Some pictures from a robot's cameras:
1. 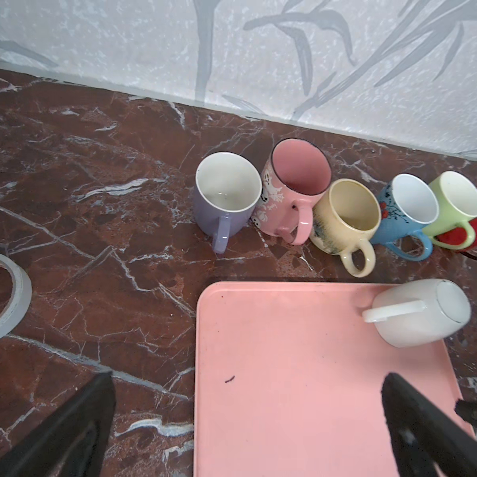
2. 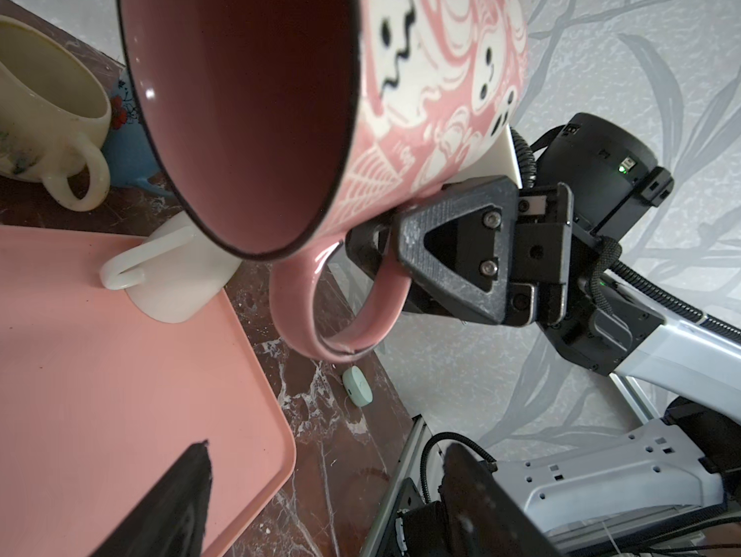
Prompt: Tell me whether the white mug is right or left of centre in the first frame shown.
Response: right

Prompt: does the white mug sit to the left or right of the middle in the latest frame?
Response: left

